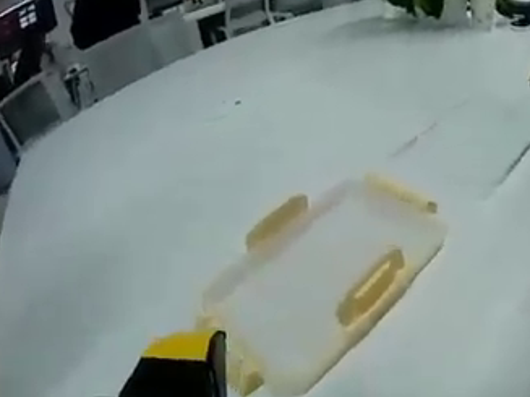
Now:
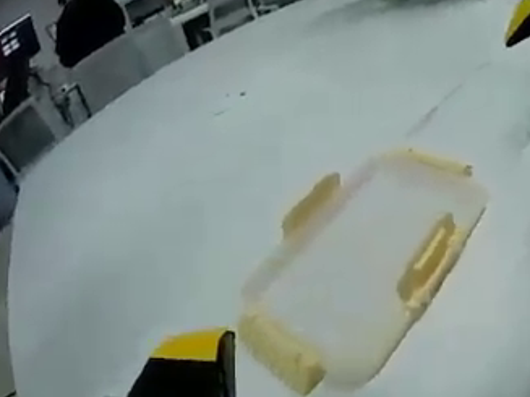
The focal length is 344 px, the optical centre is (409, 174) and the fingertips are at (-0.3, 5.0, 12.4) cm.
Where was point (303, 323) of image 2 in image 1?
[249, 332]
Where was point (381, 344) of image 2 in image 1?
[318, 362]
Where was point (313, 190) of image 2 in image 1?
[280, 208]
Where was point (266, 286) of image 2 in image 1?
[226, 292]
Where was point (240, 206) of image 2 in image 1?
[218, 212]
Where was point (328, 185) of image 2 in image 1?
[295, 205]
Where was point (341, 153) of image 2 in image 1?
[325, 170]
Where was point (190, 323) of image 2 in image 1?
[162, 322]
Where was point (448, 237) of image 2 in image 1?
[394, 271]
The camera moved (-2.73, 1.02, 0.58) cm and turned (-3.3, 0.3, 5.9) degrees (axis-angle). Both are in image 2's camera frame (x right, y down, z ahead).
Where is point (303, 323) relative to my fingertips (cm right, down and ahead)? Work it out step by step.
Match in image 1: (249, 332)
Lens distortion: too large to triangulate
Estimated depth ≈ 19.2 cm
Right of the camera ≈ -6.6 cm
Down from the camera ≈ 9.2 cm
Offset = (right, down, depth) - fingertips = (-6.6, 9.2, 19.2) - (-0.3, 5.0, 12.4) = (-6.3, 4.2, 6.8) cm
If I closed now, would that point be between the fingertips? no
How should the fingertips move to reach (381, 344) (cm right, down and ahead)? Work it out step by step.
Match in image 1: (318, 362)
Lens distortion: too large to triangulate
Estimated depth ≈ 17.8 cm
Right of the camera ≈ -1.6 cm
Down from the camera ≈ 9.7 cm
Offset = (right, down, depth) - fingertips = (-1.6, 9.7, 17.8) - (-0.3, 5.0, 12.4) = (-1.3, 4.7, 5.4) cm
If I closed now, would that point be between the fingertips? no
